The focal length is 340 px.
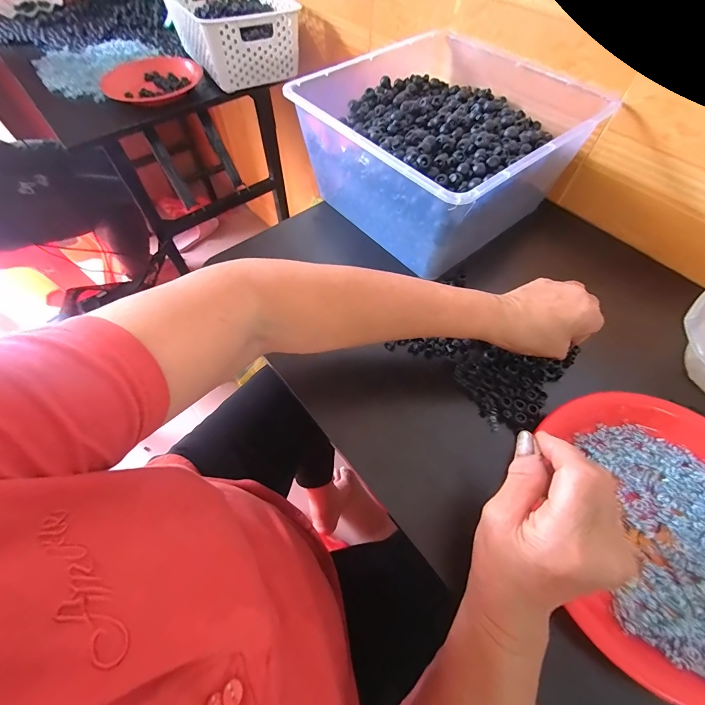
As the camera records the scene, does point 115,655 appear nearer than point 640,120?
Yes

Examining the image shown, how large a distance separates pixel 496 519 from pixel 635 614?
6.45 inches

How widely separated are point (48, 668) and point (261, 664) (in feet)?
0.39

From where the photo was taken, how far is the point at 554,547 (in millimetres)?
182

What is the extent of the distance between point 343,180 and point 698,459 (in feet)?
1.63

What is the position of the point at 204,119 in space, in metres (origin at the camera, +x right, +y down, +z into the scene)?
(-0.357, -0.561, 0.808)

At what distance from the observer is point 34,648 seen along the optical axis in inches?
5.03

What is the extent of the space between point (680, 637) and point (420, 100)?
0.62 metres

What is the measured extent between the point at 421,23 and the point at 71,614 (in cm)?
77.2

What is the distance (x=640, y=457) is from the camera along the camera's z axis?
32.0cm

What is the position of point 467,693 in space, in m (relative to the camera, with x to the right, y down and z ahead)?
(0.075, 0.222, 0.218)

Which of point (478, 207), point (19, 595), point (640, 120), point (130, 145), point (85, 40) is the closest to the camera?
point (19, 595)

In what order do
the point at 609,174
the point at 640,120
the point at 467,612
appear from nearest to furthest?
the point at 467,612
the point at 640,120
the point at 609,174

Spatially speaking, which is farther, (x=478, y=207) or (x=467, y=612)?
(x=478, y=207)

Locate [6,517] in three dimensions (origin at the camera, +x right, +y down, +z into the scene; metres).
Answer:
(-0.138, 0.066, 0.133)

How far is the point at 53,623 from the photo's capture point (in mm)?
136

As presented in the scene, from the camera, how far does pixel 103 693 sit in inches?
5.49

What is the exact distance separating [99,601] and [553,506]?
0.780 ft

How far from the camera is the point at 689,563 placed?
0.903ft

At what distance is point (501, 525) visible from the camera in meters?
0.21

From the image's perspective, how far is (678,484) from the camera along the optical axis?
1.006 ft

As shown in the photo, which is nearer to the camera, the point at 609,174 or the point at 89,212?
the point at 609,174

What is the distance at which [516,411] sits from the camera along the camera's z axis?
1.132ft
